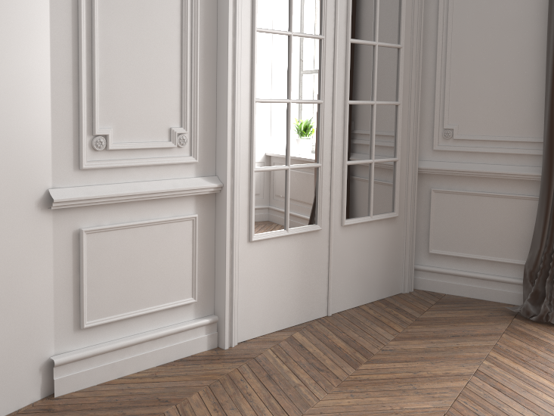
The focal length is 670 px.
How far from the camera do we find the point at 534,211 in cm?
396

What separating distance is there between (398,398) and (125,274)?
4.00 ft

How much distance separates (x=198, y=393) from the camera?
2.70 meters

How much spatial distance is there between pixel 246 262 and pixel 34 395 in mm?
1139

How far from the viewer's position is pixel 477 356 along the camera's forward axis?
10.5 feet

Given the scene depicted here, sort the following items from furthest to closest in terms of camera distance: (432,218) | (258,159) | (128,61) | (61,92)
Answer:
1. (432,218)
2. (258,159)
3. (128,61)
4. (61,92)

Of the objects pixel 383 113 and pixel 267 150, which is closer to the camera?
pixel 267 150

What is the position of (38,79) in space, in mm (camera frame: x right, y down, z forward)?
(-887, -479, 2421)

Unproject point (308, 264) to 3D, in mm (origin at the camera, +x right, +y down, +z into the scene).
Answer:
(166, 296, 3582)

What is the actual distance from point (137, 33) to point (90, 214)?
772 millimetres

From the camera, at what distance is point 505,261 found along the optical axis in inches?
160

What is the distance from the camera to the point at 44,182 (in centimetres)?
250

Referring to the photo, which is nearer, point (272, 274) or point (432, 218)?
point (272, 274)

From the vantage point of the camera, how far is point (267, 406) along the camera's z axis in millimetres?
2611

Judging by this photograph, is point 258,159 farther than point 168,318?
Yes

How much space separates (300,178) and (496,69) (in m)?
1.43

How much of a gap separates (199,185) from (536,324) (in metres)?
2.02

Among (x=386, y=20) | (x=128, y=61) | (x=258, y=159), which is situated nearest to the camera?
(x=128, y=61)

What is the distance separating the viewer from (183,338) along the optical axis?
3057 millimetres

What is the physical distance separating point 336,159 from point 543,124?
1234 millimetres

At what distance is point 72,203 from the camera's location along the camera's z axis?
2.56 m

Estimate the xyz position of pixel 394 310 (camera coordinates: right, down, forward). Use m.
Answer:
(0.66, 0.58, 3.88)

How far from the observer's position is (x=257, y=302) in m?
3.34
